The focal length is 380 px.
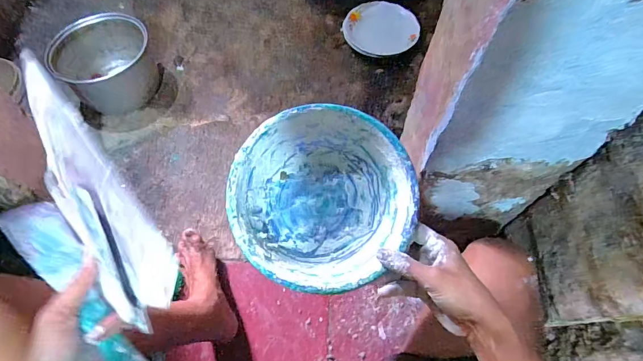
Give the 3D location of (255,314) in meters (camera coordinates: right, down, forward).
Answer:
(-0.127, 0.258, 0.731)

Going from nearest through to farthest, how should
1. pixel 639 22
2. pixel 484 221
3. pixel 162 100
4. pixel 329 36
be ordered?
pixel 639 22
pixel 484 221
pixel 162 100
pixel 329 36

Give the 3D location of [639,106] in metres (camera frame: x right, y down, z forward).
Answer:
(0.306, -0.071, 0.387)

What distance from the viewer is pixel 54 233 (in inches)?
13.44

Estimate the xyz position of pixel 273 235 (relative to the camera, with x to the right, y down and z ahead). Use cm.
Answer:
(-5.8, 6.5, 45.1)

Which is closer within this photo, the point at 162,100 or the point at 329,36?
the point at 162,100

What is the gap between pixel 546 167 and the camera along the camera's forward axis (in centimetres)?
50.5

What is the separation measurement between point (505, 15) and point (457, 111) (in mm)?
132

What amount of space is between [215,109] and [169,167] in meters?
0.212

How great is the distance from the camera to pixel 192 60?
1.121 metres

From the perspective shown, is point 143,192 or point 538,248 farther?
point 143,192

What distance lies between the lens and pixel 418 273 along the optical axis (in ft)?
1.227

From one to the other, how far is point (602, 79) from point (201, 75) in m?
0.981

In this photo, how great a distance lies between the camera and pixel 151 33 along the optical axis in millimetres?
1153

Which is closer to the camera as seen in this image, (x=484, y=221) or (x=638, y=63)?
(x=638, y=63)

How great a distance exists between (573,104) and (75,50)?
1.124m

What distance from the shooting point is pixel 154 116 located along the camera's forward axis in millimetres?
1001

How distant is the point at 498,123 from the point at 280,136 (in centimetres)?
23.9

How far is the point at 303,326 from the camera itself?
2.385ft

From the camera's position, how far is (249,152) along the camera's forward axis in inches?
16.37

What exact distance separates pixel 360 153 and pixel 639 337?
377 millimetres

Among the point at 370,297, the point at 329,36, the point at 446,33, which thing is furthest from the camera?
the point at 329,36

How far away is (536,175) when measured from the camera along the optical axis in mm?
524
